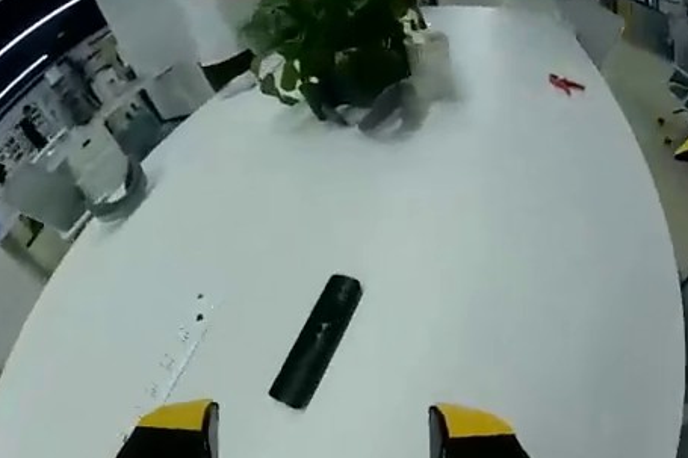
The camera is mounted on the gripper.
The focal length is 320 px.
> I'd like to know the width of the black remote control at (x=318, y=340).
About 42 millimetres
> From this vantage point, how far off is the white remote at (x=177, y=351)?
About 363 millimetres
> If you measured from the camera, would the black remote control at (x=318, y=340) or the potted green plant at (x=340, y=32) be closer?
The black remote control
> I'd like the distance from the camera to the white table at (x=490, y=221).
About 354 millimetres
